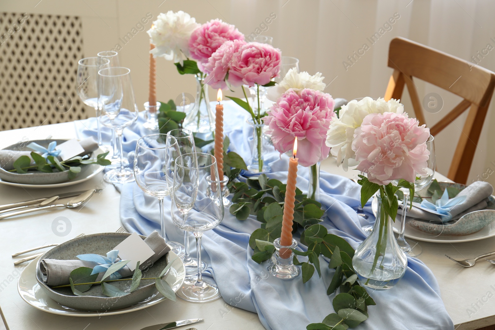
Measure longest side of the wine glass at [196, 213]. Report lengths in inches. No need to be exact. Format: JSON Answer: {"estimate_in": 9}
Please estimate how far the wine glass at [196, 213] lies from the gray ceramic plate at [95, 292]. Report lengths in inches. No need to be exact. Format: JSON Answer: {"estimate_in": 8}
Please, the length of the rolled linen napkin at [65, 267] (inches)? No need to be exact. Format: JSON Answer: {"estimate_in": 8}
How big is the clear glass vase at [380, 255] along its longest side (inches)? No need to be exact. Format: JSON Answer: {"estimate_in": 6}
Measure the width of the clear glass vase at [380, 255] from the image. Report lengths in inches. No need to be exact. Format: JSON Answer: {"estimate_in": 3}
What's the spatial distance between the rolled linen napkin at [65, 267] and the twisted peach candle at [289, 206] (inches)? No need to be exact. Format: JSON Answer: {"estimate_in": 14}
